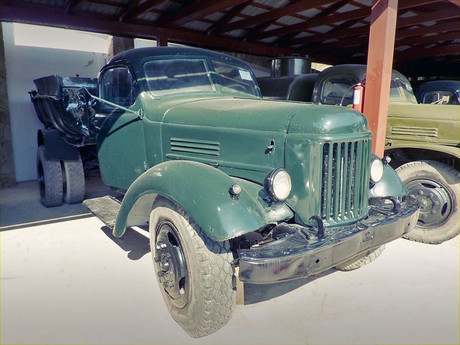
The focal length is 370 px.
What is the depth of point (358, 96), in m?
4.465
